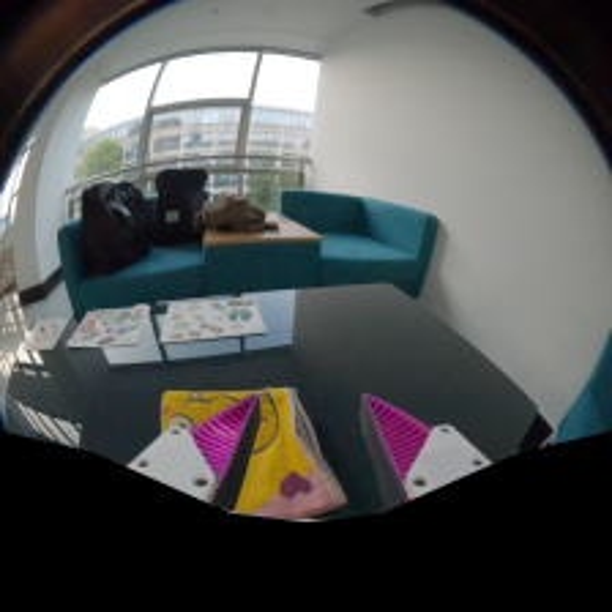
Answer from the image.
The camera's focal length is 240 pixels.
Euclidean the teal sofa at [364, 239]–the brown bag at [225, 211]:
0.940 m
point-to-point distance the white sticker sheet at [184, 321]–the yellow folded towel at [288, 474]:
0.371 m
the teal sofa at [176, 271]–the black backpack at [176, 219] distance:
0.443 m
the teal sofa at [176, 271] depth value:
0.777 m
